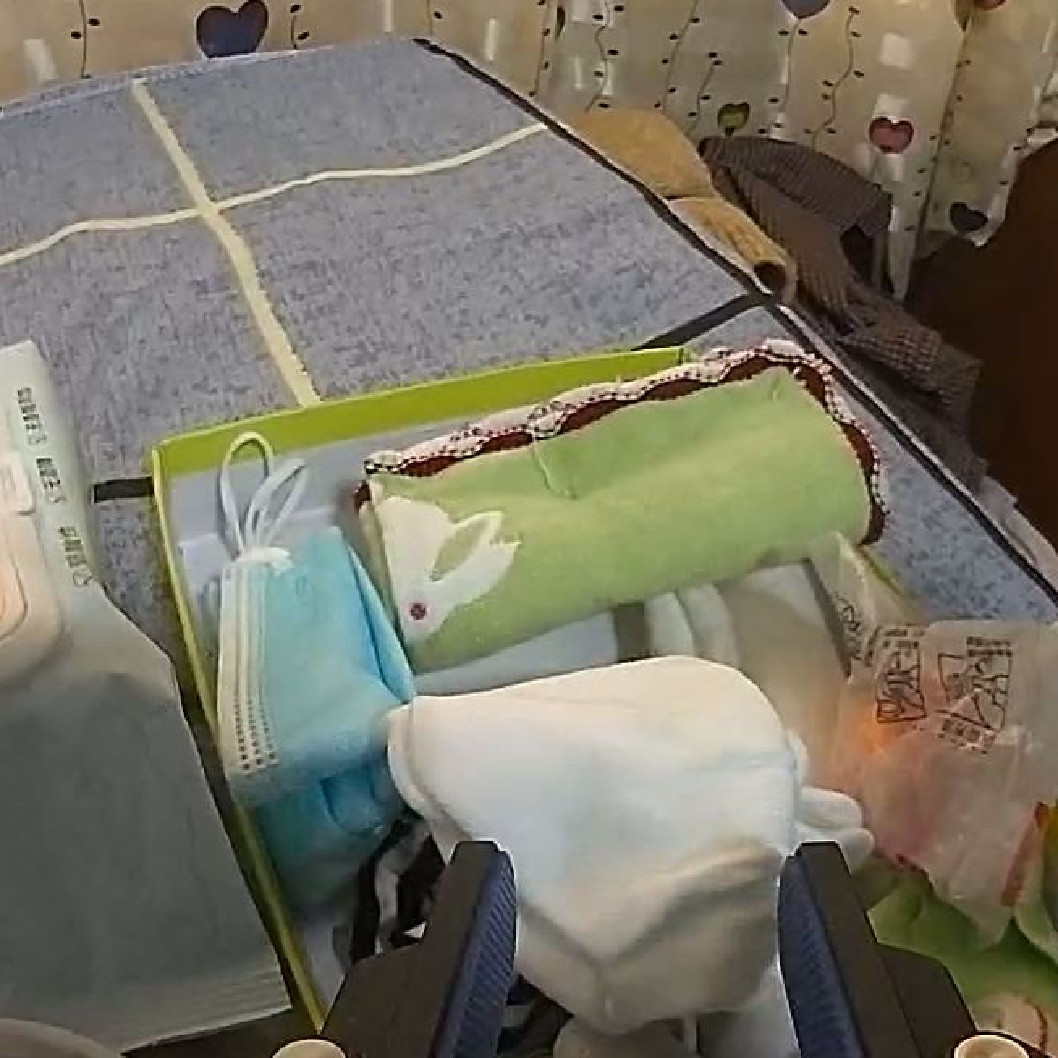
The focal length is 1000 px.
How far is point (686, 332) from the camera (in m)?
0.334
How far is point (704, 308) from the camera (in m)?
0.339
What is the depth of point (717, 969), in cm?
13.5
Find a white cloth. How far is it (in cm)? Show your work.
Position in the image: (647, 808)
Opposite edges: (548, 679), (758, 994)
Size in pixels = sqrt((758 - 548)^2 + (994 - 679)^2) = 379 px
Real size ≈ 5.7 cm
Depth = focal length * real size / size in pixels = 1000 * 5.7 / 379 = 15.0 cm
